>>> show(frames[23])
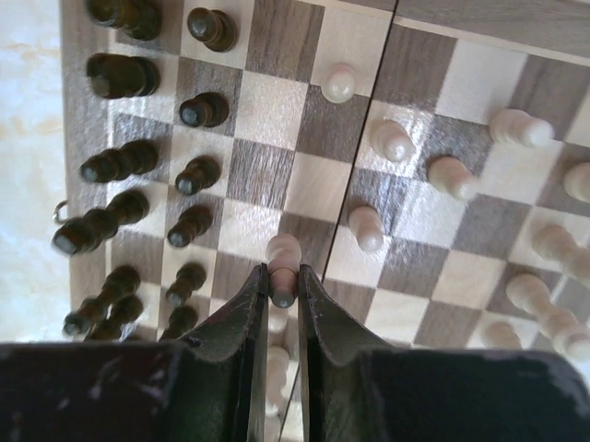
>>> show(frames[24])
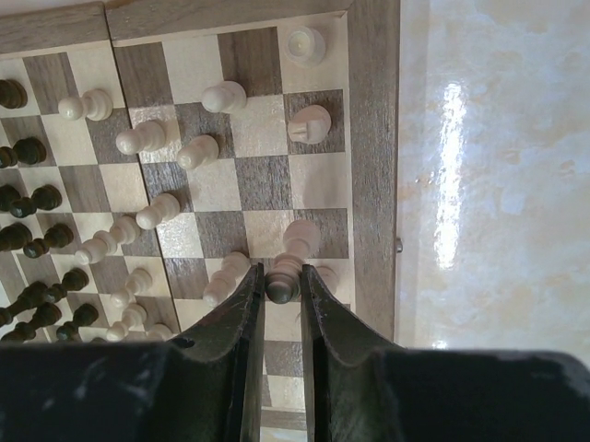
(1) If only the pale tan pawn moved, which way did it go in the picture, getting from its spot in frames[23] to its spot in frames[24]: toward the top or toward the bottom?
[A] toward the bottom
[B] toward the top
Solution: B
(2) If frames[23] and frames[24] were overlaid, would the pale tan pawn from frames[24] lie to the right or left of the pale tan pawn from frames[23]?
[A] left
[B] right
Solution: A
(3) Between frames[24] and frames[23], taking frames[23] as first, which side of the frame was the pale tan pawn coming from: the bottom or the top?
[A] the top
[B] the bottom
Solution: B
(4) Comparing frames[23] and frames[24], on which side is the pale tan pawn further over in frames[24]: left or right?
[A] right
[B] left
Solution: B
